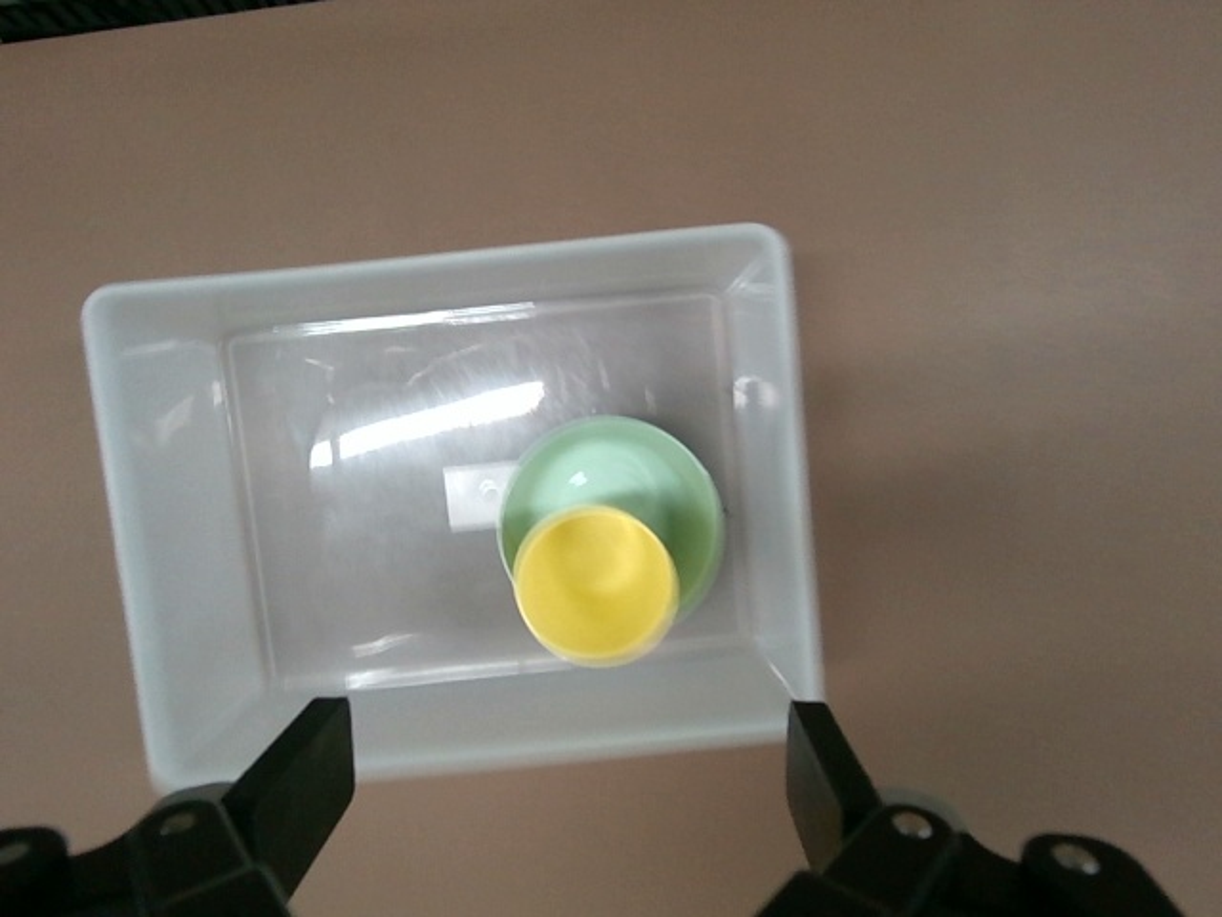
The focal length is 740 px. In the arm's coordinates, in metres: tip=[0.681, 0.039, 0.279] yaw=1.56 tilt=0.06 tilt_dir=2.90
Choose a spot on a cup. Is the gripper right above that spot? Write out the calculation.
Cup: at (596, 583)
Spot straight below the gripper: (591, 580)
Offset right in the picture ≈ 0.002 m
Offset up in the picture ≈ -0.002 m
Picture right, in the arm's axes = (cos(yaw), sin(yaw)) = (cos(1.56), sin(1.56)) = (0.011, 1.000)
Picture up, in the arm's axes = (-sin(yaw), cos(yaw)) = (-1.000, 0.011)
Move = offset right × picture right + offset up × picture up = 0.002 × (0.011, 1.000) + (-0.002) × (-1.000, 0.011) = (0.002, 0.002) m
Target = tip + move = (0.681, 0.039) + (0.002, 0.002) = (0.683, 0.041) m
Distance to move = √(0.002² + 0.002²) = 0.003 m
Lined up (within 0.02 m)? 0.003 < 0.02, so yes
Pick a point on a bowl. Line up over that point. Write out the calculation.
Bowl: at (640, 488)
Spot straight below the gripper: (591, 580)
Offset right in the picture ≈ 0.028 m
Offset up in the picture ≈ 0.041 m
Picture right, in the arm's axes = (cos(yaw), sin(yaw)) = (cos(1.56), sin(1.56)) = (0.011, 1.000)
Picture up, in the arm's axes = (-sin(yaw), cos(yaw)) = (-1.000, 0.011)
Move = offset right × picture right + offset up × picture up = 0.028 × (0.011, 1.000) + 0.041 × (-1.000, 0.011) = (-0.041, 0.028) m
Target = tip + move = (0.681, 0.039) + (-0.041, 0.028) = (0.640, 0.067) m
Distance to move = √((-0.041)² + 0.028²) = 0.050 m
Lined up before moving (within 0.02 m)? 0.050 ≥ 0.02, so no
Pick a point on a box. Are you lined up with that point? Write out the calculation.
Box: at (174, 537)
Spot straight below the gripper: (591, 580)
Offset right in the picture ≈ -0.211 m
Offset up in the picture ≈ 0.025 m
Picture right, in the arm's axes = (cos(yaw), sin(yaw)) = (cos(1.56), sin(1.56)) = (0.011, 1.000)
Picture up, in the arm's axes = (-sin(yaw), cos(yaw)) = (-1.000, 0.011)
Move = offset right × picture right + offset up × picture up = -0.211 × (0.011, 1.000) + 0.025 × (-1.000, 0.011) = (-0.027, -0.211) m
Target = tip + move = (0.681, 0.039) + (-0.027, -0.211) = (0.654, -0.172) m
Distance to move = √((-0.027)² + (-0.211)²) = 0.213 m
Lined up (within 0.02 m)? 0.213 ≥ 0.02, so no
